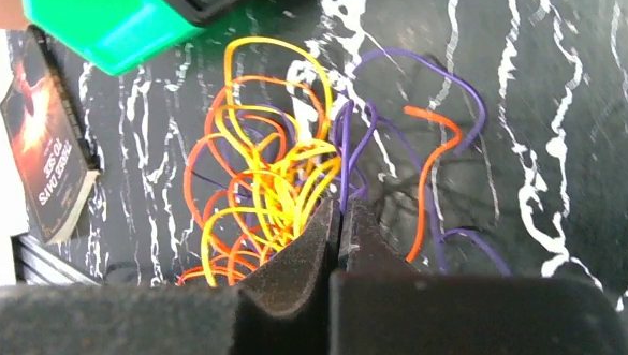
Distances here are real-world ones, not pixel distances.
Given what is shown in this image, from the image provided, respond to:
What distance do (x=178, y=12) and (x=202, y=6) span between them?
0.015 meters

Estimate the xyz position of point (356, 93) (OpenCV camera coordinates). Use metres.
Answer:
(0.022, -0.043, 0.237)

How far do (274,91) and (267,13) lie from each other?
0.152ft

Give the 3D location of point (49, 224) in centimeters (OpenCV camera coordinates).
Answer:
(-30.0, 5.3, 57.2)

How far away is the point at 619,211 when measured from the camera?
6.15 inches

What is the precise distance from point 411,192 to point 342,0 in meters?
0.104

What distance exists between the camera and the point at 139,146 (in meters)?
0.422

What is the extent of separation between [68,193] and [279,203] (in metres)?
0.362

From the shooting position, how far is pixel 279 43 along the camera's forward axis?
0.271 m

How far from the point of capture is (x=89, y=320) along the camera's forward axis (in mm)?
34

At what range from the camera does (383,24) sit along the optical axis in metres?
0.219

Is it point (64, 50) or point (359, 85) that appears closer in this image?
point (359, 85)

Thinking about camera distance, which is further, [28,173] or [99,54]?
[28,173]

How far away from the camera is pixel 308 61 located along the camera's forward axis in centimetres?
25.9

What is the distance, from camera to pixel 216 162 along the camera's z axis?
33.9cm

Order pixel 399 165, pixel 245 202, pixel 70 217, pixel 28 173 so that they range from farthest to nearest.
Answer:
pixel 28 173 > pixel 70 217 > pixel 245 202 > pixel 399 165

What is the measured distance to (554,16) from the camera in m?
0.162
